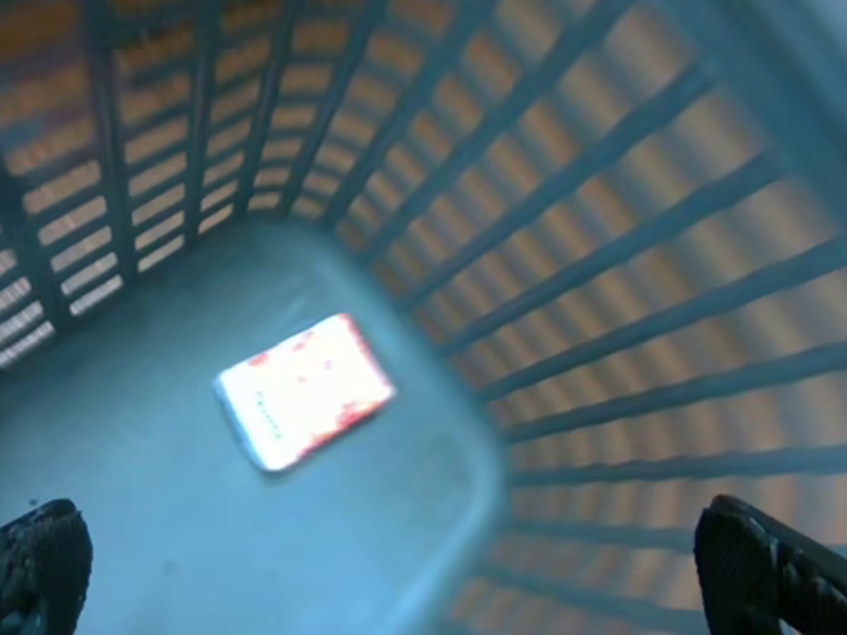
The gripper's remaining advance to be level with the red packet is 181 mm.
Measured against the claw, the red packet lies left.
